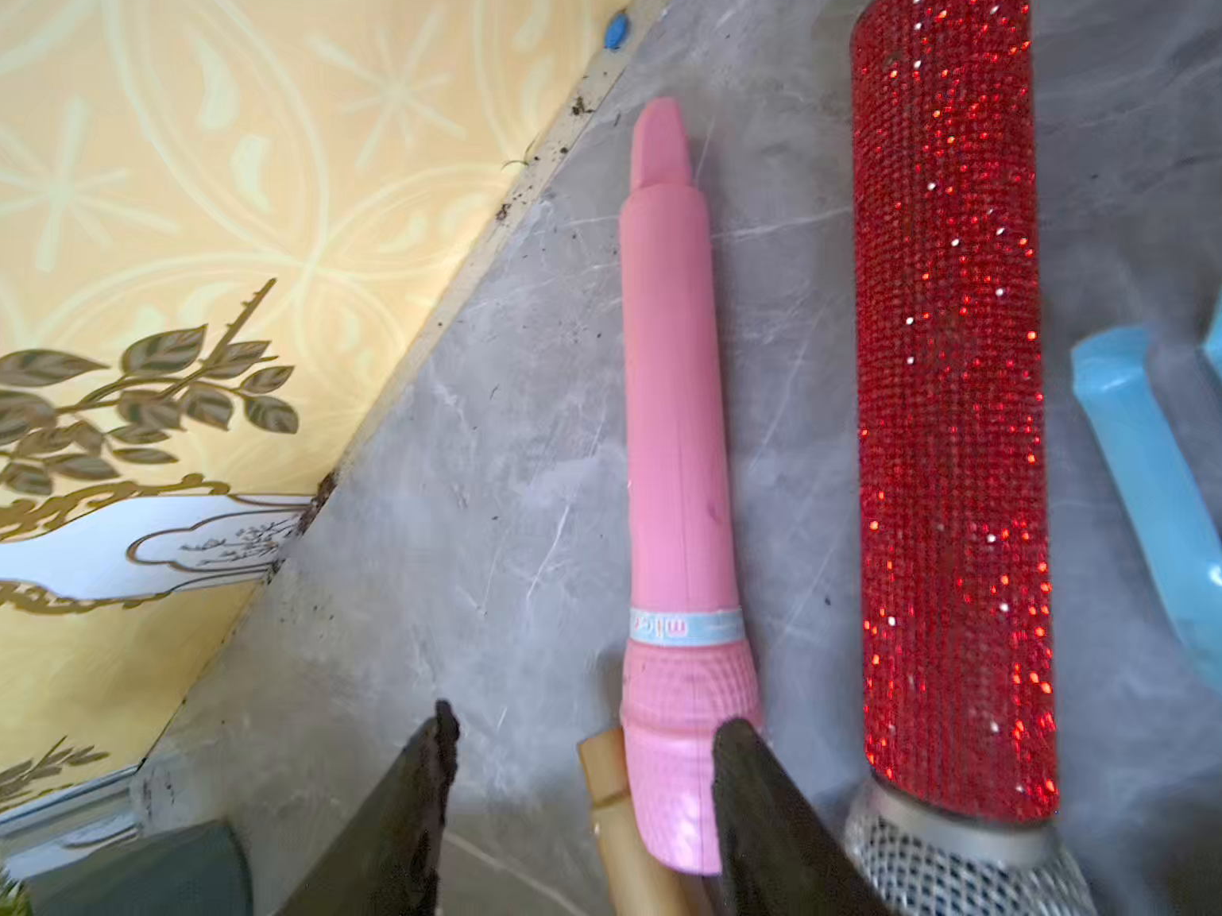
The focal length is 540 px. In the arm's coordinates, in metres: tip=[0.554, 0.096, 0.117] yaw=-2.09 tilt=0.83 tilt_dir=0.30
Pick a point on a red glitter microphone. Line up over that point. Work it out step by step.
Red glitter microphone: at (952, 376)
Spot straight below the gripper: (775, 623)
Gap right in the picture ≈ 0.052 m
Gap up in the picture ≈ 0.066 m
Picture right, in the arm's axes = (cos(yaw), sin(yaw)) = (cos(-2.09), sin(-2.09)) = (-0.496, -0.868)
Picture up, in the arm's axes = (-sin(yaw), cos(yaw)) = (0.868, -0.496)
Move = gap right × picture right + gap up × picture up = 0.052 × (-0.496, -0.868) + 0.066 × (0.868, -0.496) = (0.031, -0.078) m
New position = tip + move = (0.554, 0.096) + (0.031, -0.078) = (0.585, 0.018) m
Distance to move = √(0.031² + (-0.078)²) = 0.084 m
Lined up before moving (within 0.02 m)? 0.084 ≥ 0.02, so no
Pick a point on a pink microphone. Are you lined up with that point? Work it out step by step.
Pink microphone: at (672, 427)
Spot straight below the gripper: (775, 623)
Gap right in the picture ≈ -0.022 m
Gap up in the picture ≈ 0.060 m
Picture right, in the arm's axes = (cos(yaw), sin(yaw)) = (cos(-2.09), sin(-2.09)) = (-0.496, -0.868)
Picture up, in the arm's axes = (-sin(yaw), cos(yaw)) = (0.868, -0.496)
Move = gap right × picture right + gap up × picture up = -0.022 × (-0.496, -0.868) + 0.060 × (0.868, -0.496) = (0.063, -0.011) m
New position = tip + move = (0.554, 0.096) + (0.063, -0.011) = (0.617, 0.085) m
Distance to move = √(0.063² + (-0.011)²) = 0.064 m
Lined up (within 0.02 m)? 0.064 ≥ 0.02, so no
